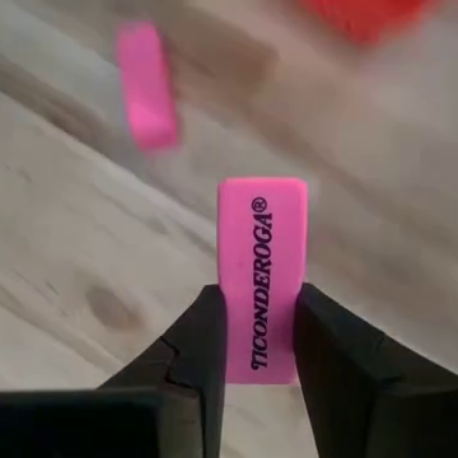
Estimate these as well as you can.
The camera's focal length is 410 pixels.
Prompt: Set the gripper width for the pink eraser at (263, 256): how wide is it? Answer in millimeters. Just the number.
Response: 19

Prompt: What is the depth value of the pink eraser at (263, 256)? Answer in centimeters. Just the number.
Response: 9.5

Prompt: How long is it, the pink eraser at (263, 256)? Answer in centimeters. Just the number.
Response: 5.0

